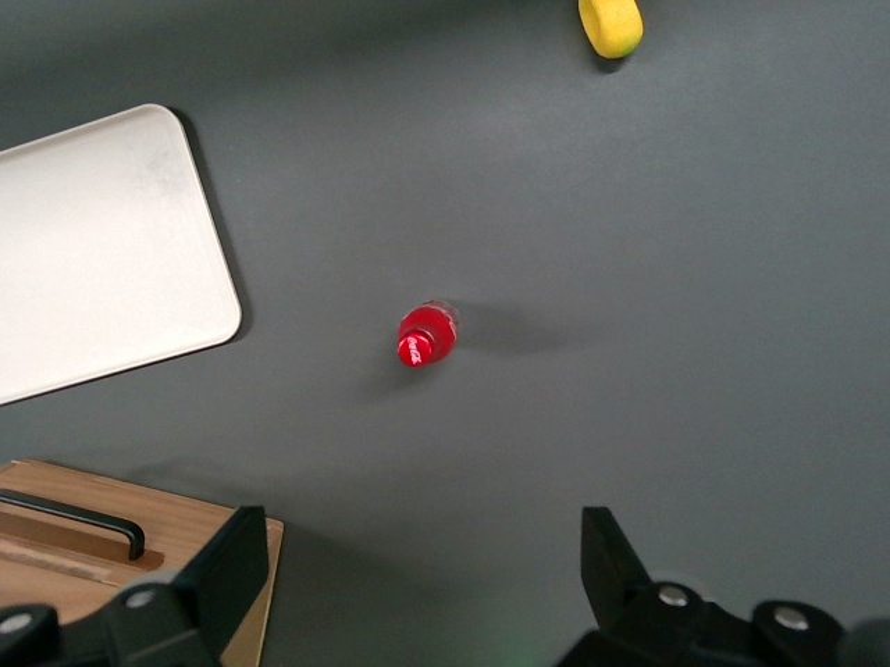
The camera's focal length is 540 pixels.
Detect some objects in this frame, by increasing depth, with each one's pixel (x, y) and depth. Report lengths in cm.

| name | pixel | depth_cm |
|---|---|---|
| red bottle | [427, 334] | 42.3 |
| wooden box | [73, 567] | 48.8 |
| white tray | [111, 257] | 61.1 |

